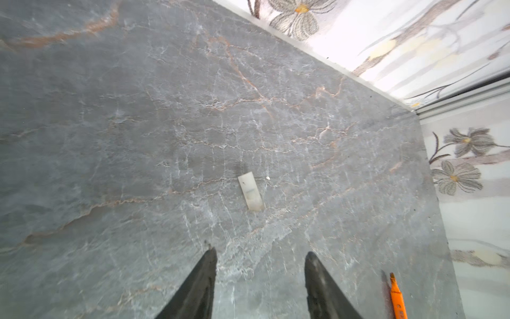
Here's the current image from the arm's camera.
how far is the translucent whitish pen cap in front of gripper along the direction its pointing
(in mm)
92
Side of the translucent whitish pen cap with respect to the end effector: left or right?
left
